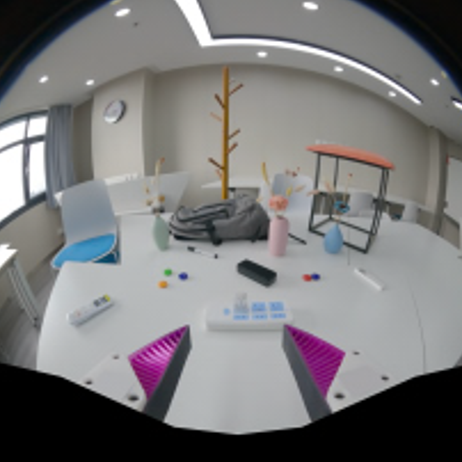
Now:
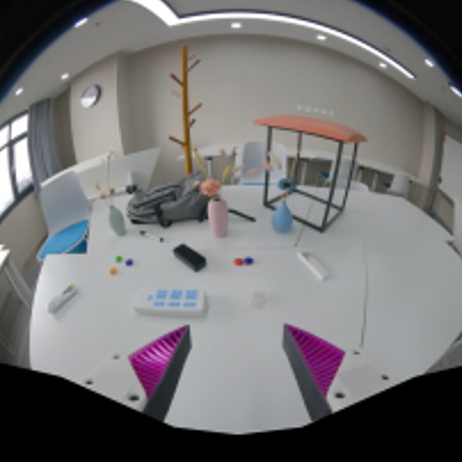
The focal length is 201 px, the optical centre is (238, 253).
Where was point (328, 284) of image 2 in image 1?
[385, 295]
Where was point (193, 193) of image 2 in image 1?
[247, 212]
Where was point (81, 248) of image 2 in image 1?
[109, 260]
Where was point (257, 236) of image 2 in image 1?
[313, 256]
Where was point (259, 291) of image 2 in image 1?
[335, 303]
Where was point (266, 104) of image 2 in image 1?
[287, 138]
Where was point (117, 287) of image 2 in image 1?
[173, 301]
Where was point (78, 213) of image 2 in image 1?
[103, 227]
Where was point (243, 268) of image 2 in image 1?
[312, 284]
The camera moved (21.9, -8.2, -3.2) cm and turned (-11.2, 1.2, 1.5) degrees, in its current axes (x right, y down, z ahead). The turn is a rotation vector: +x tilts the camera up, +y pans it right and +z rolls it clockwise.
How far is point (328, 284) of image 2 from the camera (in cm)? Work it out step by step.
Same point in image 1: (385, 295)
Lens distortion: too large to triangulate
Estimated depth ≈ 61.3 cm
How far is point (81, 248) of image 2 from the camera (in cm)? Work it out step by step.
Same point in image 1: (109, 260)
Lens distortion: too large to triangulate
Estimated depth ≈ 92.9 cm
